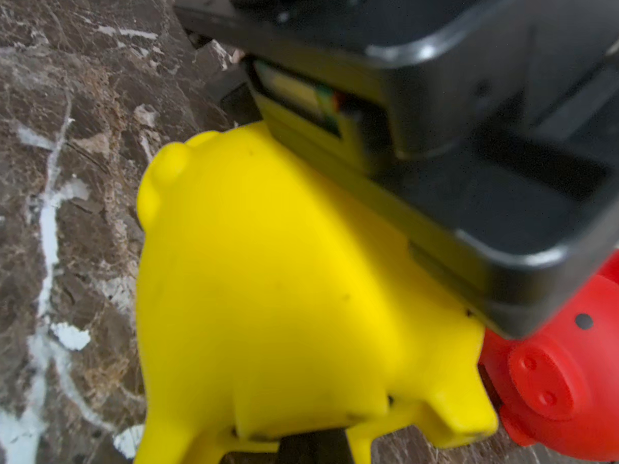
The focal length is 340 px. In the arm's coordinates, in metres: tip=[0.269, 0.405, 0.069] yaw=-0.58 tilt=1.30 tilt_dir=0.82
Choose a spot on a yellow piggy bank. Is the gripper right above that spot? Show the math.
Yellow piggy bank: pixel (298, 330)
Where the gripper would land: (313, 415)
Gap right in the picture ≈ -0.024 m
Gap up in the picture ≈ 0.002 m
Picture right, in the arm's axes = (cos(yaw), sin(yaw)) = (cos(-0.58), sin(-0.58)) = (0.836, -0.548)
Picture up, in the arm's axes = (-sin(yaw), cos(yaw)) = (0.548, 0.836)
Move = gap right × picture right + gap up × picture up = -0.024 × (0.836, -0.548) + 0.002 × (0.548, 0.836) = (-0.019, 0.015) m
New position = tip + move = (0.269, 0.405) + (-0.019, 0.015) = (0.250, 0.420) m
Distance to move = √((-0.019)² + 0.015²) = 0.024 m
Lined up (within 0.02 m)? 0.024 ≥ 0.02, so no
